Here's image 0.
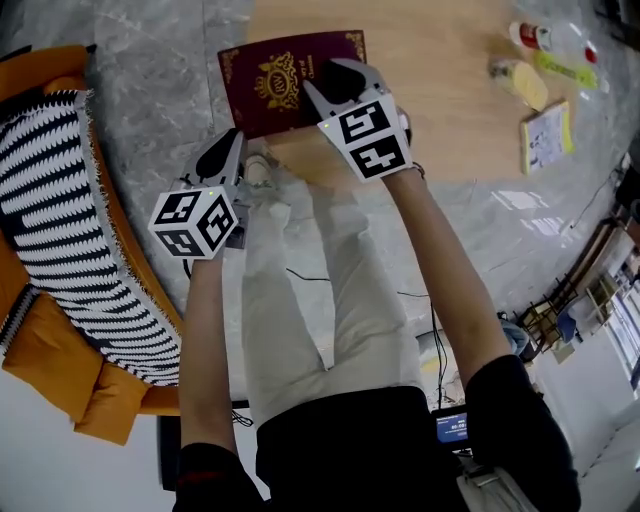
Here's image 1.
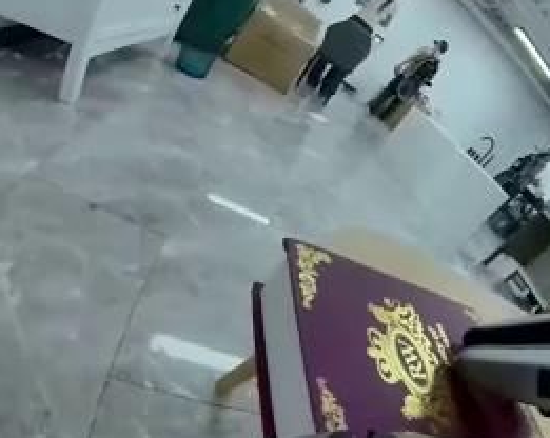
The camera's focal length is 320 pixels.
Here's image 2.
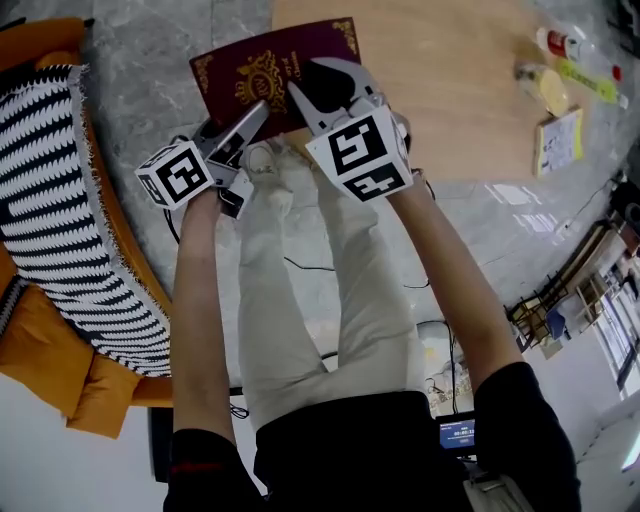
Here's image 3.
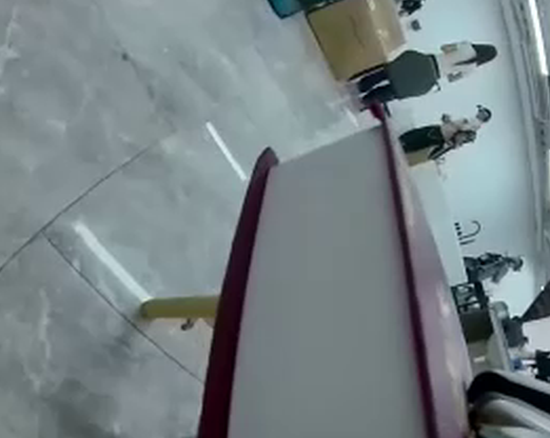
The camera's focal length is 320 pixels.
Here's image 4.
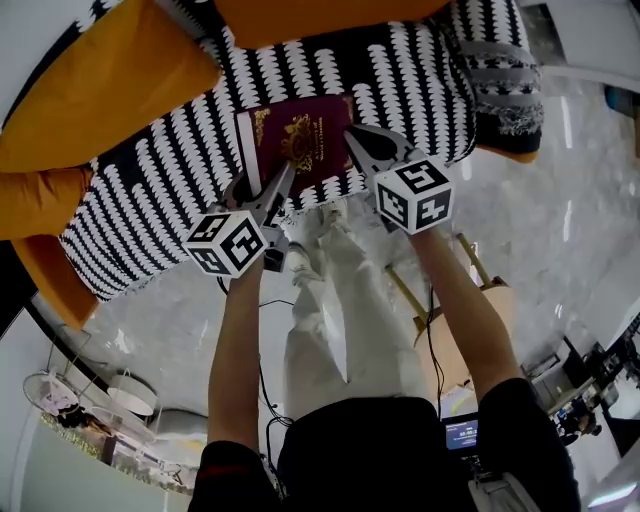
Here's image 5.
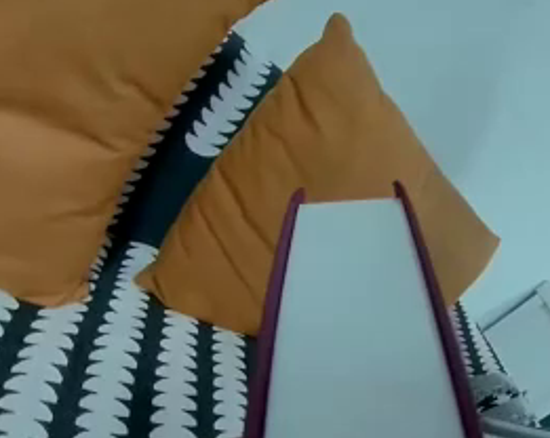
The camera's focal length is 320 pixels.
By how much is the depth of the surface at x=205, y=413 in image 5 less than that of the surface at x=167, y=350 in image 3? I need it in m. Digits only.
0.27
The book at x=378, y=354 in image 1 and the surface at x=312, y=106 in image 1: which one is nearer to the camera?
book at x=378, y=354 in image 1
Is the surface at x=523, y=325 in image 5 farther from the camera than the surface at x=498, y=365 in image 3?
Nope.
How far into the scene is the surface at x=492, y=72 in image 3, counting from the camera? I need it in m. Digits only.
4.36
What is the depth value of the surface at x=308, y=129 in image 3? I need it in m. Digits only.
1.62
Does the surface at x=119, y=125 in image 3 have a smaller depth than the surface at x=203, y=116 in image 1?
Yep.
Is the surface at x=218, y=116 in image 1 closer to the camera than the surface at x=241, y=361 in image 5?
Nope.
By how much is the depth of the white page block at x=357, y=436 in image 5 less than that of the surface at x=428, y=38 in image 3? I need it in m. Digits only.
4.61
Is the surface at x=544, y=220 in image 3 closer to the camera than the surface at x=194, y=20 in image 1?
Nope.
